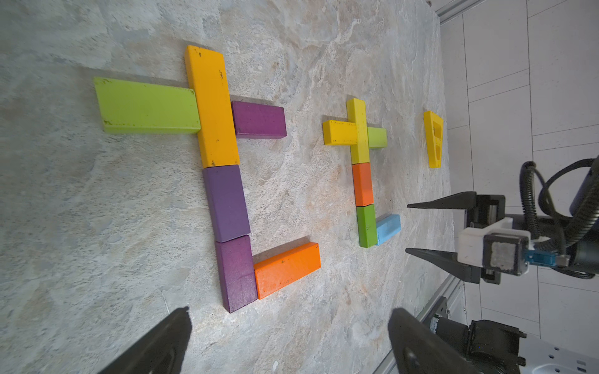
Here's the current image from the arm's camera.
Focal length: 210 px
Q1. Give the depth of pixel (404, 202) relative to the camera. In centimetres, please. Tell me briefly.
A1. Close to 42.8 cm.

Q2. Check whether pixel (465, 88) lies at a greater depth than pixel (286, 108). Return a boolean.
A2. true

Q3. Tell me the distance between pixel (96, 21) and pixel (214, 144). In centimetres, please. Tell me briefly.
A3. approx 10.1 cm

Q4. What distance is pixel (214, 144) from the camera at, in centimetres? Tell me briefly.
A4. Around 17.3 cm.

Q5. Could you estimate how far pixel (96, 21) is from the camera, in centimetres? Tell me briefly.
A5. 14.0 cm from the camera.

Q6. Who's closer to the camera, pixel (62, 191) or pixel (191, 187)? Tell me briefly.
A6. Looks like pixel (62, 191).

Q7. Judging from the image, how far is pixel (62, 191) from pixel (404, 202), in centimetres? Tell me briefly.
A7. approx 47.8 cm

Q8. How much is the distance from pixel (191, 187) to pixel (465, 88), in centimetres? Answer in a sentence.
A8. I'd say 82.6 cm.

